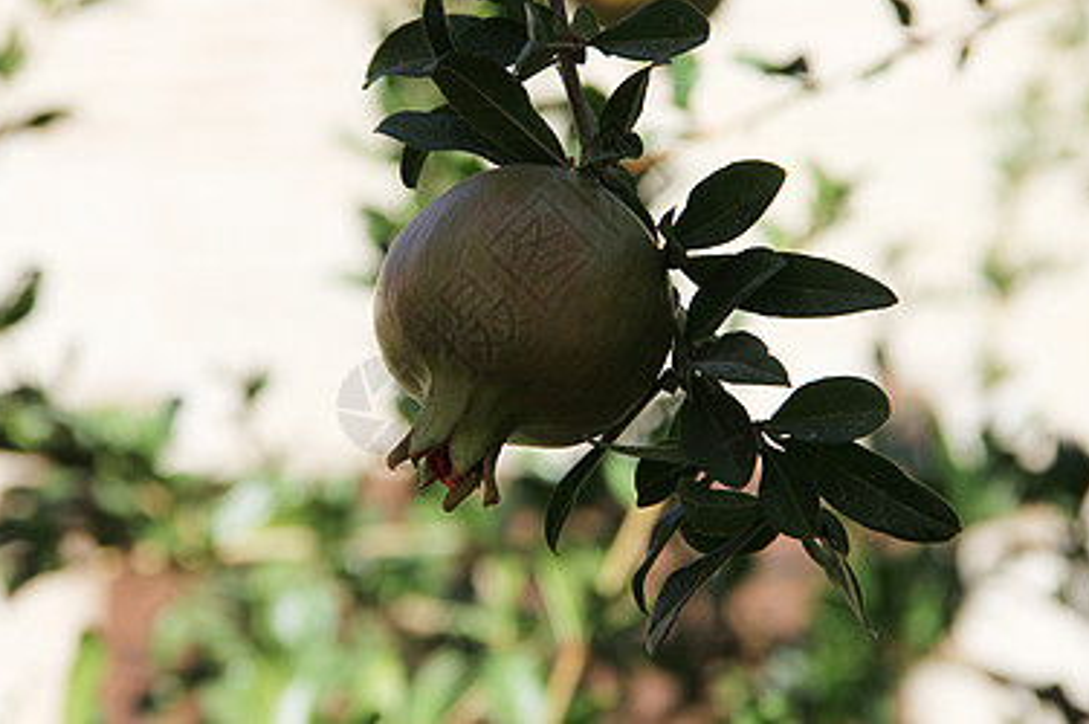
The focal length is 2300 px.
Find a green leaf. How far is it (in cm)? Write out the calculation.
Pixel: (879, 493)
Edges: (789, 444), (954, 534)
Size in pixels = √((954 − 789)² + (534 − 444)²) = 188 px
Real size ≈ 4.9 cm
Depth = focal length × real size ÷ size in pixels = 2300 × 4.9 ÷ 188 = 59.9 cm
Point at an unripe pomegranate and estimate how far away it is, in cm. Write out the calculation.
Pixel: (519, 320)
Edges: (421, 479), (603, 186)
Size in pixels = √((603 − 421)² + (479 − 186)²) = 345 px
Real size ≈ 8.5 cm
Depth = focal length × real size ÷ size in pixels = 2300 × 8.5 ÷ 345 = 56.7 cm
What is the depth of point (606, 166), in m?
0.594
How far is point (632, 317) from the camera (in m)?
0.568
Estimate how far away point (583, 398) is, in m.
0.571
